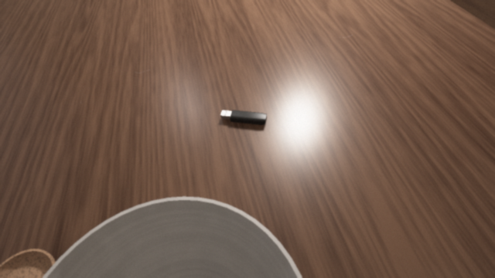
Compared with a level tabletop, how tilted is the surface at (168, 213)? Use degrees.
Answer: 74 deg
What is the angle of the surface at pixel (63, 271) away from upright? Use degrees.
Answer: 9 deg
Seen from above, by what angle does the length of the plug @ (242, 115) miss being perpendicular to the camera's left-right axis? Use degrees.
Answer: 76 deg
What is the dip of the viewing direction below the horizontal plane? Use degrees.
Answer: 51 deg
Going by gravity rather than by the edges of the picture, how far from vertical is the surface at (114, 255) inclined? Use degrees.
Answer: 23 deg
